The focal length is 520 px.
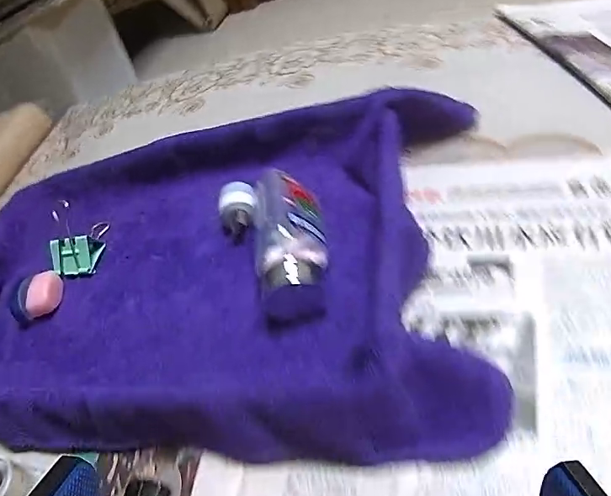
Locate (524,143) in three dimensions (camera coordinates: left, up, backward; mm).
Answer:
(-138, 70, -307)

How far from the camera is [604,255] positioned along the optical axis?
0.755ft

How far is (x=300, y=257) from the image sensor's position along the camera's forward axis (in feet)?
0.804

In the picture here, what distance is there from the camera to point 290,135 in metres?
0.342

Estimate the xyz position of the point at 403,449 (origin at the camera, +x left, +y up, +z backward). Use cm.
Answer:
(-3.9, -7.9, -19.2)

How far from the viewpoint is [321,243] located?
264mm

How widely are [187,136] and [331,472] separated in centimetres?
25.7

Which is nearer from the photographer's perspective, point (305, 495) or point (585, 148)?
point (305, 495)

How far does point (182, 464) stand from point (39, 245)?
25.9 cm

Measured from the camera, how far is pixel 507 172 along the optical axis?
0.959ft

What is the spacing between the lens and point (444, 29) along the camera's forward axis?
1.487 feet

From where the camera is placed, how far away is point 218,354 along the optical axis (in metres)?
0.257

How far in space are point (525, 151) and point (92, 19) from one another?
1.592 m

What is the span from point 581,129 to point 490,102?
0.235 ft

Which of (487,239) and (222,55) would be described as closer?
(487,239)

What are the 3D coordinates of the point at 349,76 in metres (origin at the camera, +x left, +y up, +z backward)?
(-0.037, 0.150, -0.431)

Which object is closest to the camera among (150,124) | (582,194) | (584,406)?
(584,406)

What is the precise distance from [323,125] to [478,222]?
0.398 feet

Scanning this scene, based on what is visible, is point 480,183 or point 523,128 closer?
point 480,183

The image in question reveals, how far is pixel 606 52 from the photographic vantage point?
1.162 ft

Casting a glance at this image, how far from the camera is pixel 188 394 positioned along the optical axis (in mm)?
205

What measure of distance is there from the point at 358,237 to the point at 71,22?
1.491 m

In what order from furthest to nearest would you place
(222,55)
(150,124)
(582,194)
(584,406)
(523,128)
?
(222,55), (150,124), (523,128), (582,194), (584,406)
